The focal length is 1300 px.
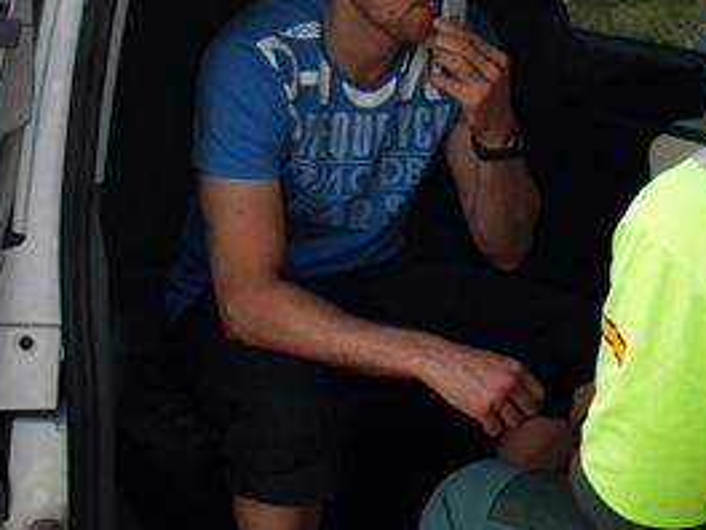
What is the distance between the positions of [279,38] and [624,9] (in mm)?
1543

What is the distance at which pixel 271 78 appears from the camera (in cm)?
238

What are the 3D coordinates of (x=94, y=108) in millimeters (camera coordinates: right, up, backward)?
(-340, 208, -1728)

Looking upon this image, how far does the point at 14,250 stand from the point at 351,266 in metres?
1.11

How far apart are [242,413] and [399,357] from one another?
1.05 feet

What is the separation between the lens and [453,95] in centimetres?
251

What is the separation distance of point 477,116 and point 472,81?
0.08 meters

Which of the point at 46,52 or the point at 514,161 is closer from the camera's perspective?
the point at 46,52

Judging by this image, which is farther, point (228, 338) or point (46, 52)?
point (228, 338)

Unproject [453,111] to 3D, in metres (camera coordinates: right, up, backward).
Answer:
(0.21, 0.32, -2.66)

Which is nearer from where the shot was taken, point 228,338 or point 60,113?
point 60,113

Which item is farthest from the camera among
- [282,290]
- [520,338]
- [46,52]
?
[520,338]

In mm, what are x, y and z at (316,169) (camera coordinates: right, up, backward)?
(-69, 184, -2510)

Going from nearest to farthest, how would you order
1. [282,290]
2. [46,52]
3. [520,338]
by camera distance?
[46,52], [282,290], [520,338]

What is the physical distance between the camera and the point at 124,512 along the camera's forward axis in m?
2.37

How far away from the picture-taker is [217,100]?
2.36 metres

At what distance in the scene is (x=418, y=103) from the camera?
8.55ft

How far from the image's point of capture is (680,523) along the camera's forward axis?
4.63ft

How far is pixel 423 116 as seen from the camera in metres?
2.63

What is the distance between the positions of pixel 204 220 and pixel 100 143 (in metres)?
0.65

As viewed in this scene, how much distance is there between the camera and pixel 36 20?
1657 mm

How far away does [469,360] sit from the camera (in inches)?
83.6

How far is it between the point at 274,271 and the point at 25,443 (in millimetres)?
682
